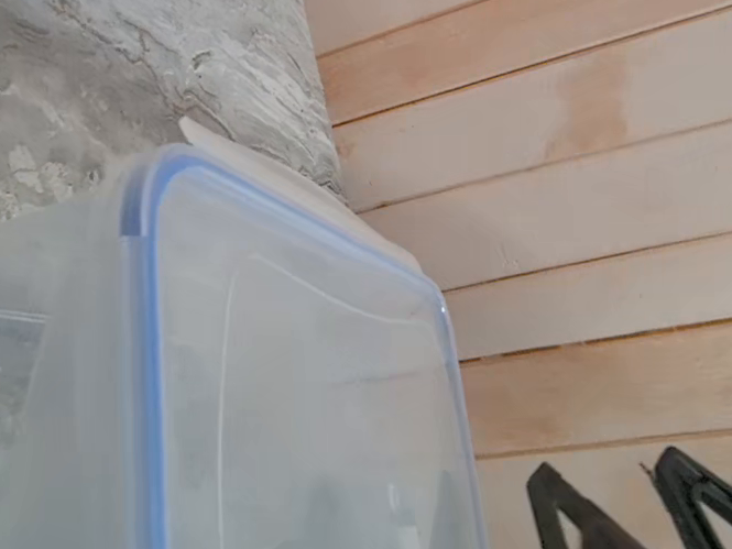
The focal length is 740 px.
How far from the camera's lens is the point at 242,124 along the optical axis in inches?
15.00

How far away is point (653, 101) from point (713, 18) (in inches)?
2.41

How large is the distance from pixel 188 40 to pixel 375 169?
262mm

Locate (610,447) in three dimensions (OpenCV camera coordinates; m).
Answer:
(0.161, 0.105, 0.574)

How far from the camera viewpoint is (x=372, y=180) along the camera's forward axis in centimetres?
58.6

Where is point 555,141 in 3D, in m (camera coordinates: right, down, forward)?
(0.130, -0.092, 0.549)

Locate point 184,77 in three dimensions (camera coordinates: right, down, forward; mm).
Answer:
(-85, -86, 329)

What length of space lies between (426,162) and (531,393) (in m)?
0.172

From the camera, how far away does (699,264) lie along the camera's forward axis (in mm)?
540

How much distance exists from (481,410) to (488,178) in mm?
161

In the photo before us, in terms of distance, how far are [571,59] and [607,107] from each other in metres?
0.039

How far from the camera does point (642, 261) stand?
0.548 m

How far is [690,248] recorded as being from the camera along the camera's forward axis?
54.0 cm

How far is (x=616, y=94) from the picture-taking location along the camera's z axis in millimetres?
534

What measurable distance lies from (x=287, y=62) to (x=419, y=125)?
0.475ft

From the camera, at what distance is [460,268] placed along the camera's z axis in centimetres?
58.1

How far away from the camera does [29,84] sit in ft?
0.753

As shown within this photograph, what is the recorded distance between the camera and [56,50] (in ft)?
0.806
